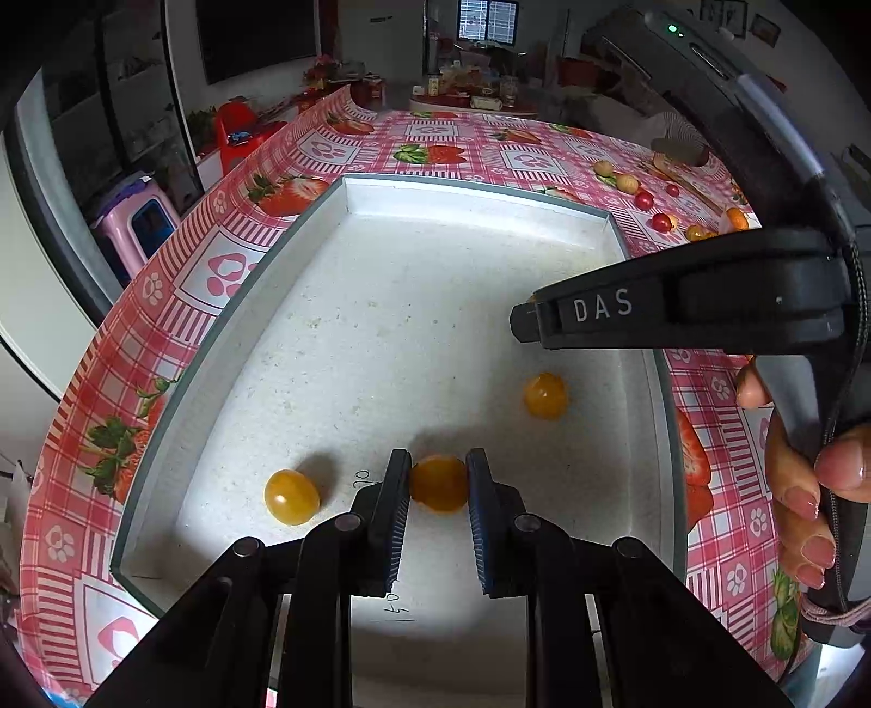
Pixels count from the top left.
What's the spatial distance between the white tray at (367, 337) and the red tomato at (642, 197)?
Straight line: 34.1 centimeters.
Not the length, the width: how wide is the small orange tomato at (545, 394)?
I'd put it at 2.0 centimeters.
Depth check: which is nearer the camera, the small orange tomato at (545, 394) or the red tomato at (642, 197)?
The small orange tomato, it seems.
